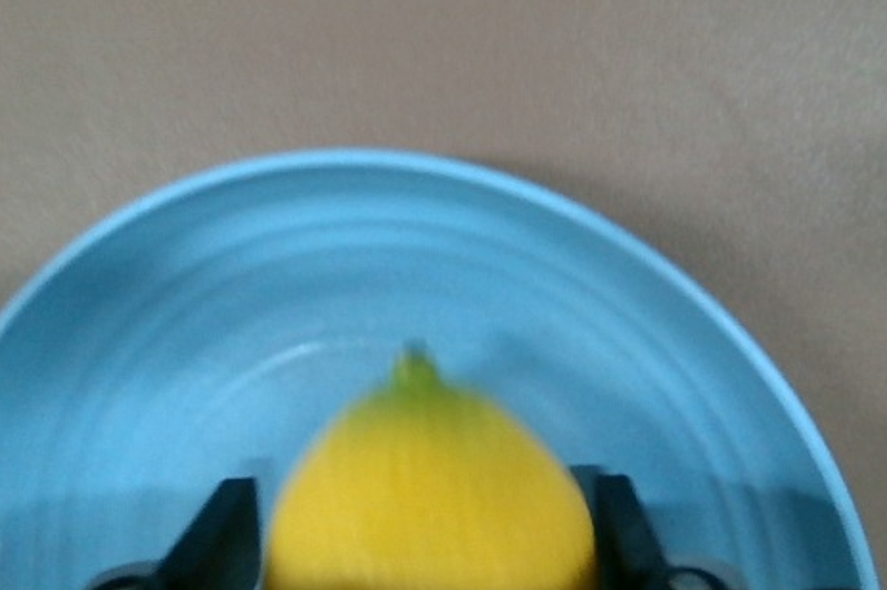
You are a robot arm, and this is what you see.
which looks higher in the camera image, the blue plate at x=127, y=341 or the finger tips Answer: the blue plate at x=127, y=341
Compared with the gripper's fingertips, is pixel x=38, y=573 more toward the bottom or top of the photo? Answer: bottom
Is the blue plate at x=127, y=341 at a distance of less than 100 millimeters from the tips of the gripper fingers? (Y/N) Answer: Y
